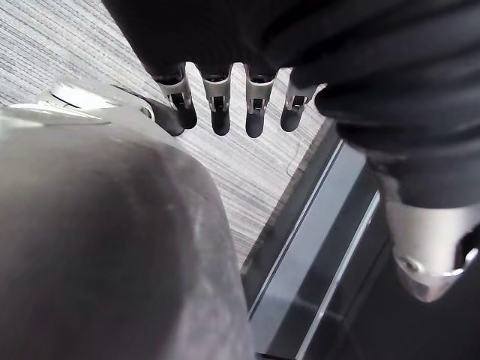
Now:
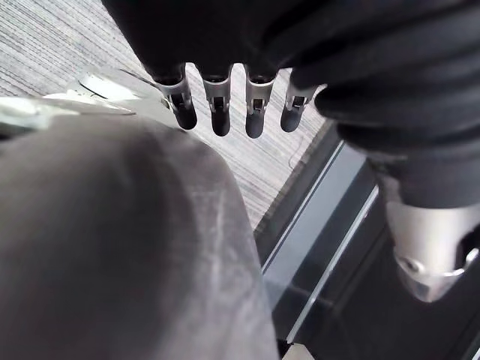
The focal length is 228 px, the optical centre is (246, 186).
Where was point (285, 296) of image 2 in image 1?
[291, 311]
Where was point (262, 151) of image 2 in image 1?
[258, 160]
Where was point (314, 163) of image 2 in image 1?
[313, 168]
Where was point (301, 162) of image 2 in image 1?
[299, 169]
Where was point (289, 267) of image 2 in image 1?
[292, 279]
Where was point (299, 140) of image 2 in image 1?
[296, 147]
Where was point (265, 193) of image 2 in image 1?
[264, 203]
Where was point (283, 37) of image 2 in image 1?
on the gripper
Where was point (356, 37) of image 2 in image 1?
on the gripper
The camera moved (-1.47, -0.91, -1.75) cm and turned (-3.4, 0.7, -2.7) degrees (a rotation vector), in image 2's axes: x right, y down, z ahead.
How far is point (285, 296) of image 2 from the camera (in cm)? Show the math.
Same point in image 1: (291, 311)
Lens distortion: small
Corrected for the turn = (291, 311) rotated by (3.4, -0.7, 2.7) degrees = (281, 296)
Disparity in x = 281 - 285 = -4 px, too small to triangulate
Depth by eye ≈ 65.7 cm
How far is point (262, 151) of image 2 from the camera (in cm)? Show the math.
Same point in image 1: (258, 160)
Lens distortion: small
Corrected for the turn = (258, 160) rotated by (3.4, -0.7, 2.7) degrees = (257, 147)
Disparity in x = 257 - 262 = -5 px, too small to triangulate
Depth by eye ≈ 67.4 cm
